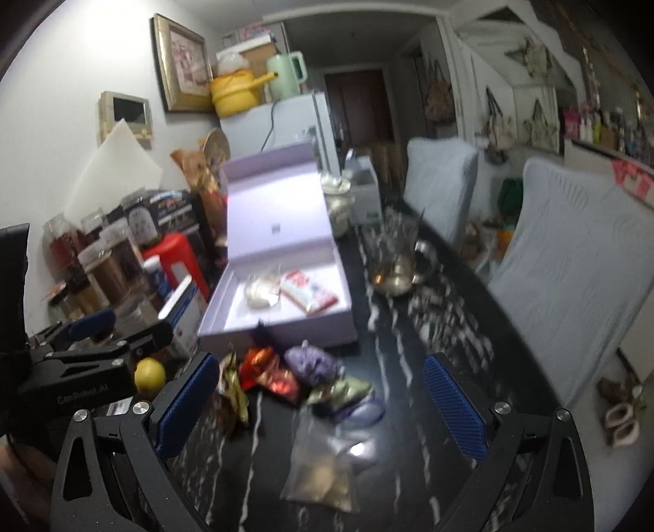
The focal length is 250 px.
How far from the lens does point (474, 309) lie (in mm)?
340

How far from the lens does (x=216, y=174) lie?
764 mm

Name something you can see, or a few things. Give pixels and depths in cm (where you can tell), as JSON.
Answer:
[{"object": "greenish pouch", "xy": [343, 393], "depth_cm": 25.7}, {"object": "lemon", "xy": [150, 375], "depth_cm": 28.7}, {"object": "clear bag", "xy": [323, 467]}]

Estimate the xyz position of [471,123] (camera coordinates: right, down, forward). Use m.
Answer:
(1.175, -1.227, 1.443)

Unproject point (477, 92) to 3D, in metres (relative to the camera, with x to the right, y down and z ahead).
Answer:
(1.234, -1.484, 1.293)

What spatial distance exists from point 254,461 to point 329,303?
0.265 meters

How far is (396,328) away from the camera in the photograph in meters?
0.348

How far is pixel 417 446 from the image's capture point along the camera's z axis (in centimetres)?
20.1

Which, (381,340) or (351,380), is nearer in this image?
(351,380)

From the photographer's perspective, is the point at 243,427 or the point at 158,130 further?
the point at 158,130

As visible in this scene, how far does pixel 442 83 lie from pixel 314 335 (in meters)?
2.391

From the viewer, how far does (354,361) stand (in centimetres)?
31.4

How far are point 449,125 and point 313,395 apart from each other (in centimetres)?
243.1

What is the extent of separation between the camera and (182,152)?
47.8cm

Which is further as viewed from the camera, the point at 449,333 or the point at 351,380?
the point at 449,333

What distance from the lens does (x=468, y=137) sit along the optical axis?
151.2cm

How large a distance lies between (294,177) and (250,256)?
8.31 inches

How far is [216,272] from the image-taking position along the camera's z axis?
589mm
